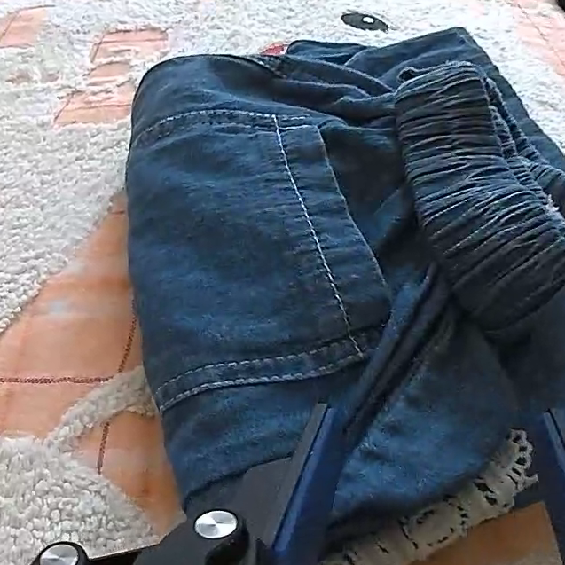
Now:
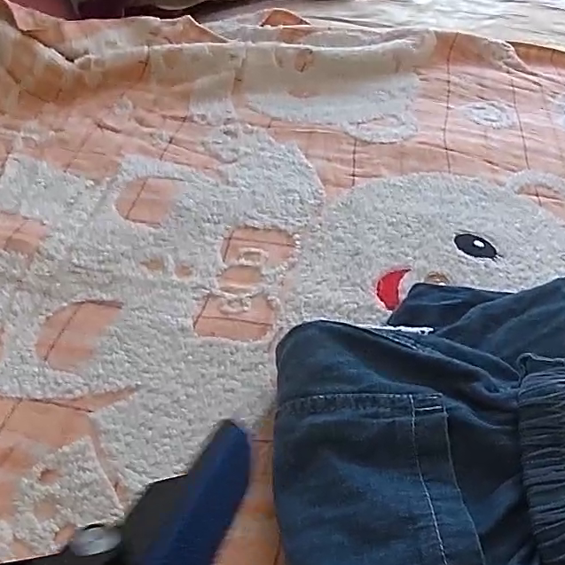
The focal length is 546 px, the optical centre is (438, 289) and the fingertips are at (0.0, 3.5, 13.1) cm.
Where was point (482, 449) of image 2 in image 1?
[359, 153]
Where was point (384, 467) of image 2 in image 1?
[247, 176]
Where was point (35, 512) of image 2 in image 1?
out of view
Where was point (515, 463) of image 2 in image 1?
[399, 164]
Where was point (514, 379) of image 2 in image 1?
[393, 89]
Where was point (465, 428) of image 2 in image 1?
[338, 136]
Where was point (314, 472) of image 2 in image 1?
[160, 202]
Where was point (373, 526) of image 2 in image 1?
[240, 257]
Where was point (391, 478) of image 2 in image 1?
[256, 190]
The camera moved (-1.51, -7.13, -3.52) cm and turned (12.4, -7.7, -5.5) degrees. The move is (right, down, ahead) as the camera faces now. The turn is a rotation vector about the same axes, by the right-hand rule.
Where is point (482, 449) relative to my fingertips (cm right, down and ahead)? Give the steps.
In image 1: (359, 153)
Lens distortion: small
Without the rotation = (359, 153) rotated by (-12.4, 7.7, 5.5) degrees = (442, 271)
Shift in y = 271 - 449 = -178 px
Pixels from centre = 271 - 289 = -18 px
Depth = (focal length × move down - pixels from centre × move ahead) / shift = (546 × (-7.13) - (-18) × (-3.52)) / (-178) = (-3892.98 - 63.36) / (-178) = -3956.34 / (-178) = 22.2 cm
Right of the camera ≈ 1.8 cm
Down from the camera ≈ 6.7 cm
Offset = (right, down, depth) - fingertips = (1.8, 6.7, 22.2) - (0.0, 3.5, 13.1) = (1.8, 3.2, 9.1) cm
Would closing now pinch that exact spot? no
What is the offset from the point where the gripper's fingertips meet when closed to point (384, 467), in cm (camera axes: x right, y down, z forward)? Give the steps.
In image 1: (247, 176)
Lens distortion: too large to triangulate
Depth by eye ≈ 20.2 cm
Right of the camera ≈ -2.1 cm
Down from the camera ≈ 6.9 cm
Offset = (right, down, depth) - fingertips = (-2.1, 6.9, 20.2) - (0.0, 3.5, 13.1) = (-2.1, 3.4, 7.1) cm
Would closing now pinch that exact spot? no
